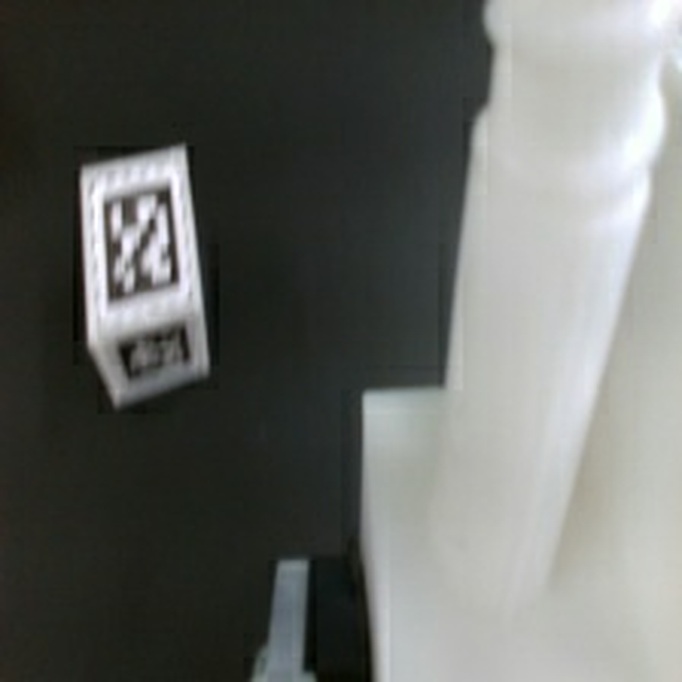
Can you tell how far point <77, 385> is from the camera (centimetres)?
15.8
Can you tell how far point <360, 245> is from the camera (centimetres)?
18.8
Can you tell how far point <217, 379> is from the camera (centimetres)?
16.6
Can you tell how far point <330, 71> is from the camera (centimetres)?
20.3
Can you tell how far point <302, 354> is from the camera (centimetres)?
17.4
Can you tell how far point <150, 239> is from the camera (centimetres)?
14.2
